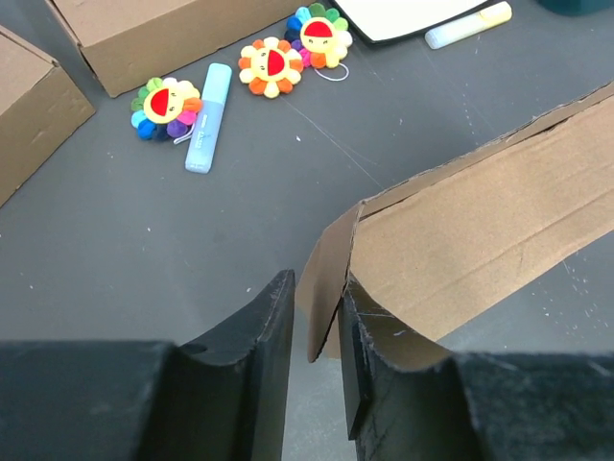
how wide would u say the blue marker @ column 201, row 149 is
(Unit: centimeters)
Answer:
around 2.2 centimeters
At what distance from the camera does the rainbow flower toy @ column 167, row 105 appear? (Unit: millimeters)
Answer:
around 357 millimeters
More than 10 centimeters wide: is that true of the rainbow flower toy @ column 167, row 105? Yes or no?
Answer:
no
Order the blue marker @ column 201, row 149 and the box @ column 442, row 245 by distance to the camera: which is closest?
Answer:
the box
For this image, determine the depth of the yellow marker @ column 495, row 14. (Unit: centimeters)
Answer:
around 44.2 centimeters
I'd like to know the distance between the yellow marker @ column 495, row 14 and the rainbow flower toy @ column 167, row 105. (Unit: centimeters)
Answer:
around 39.2 centimeters
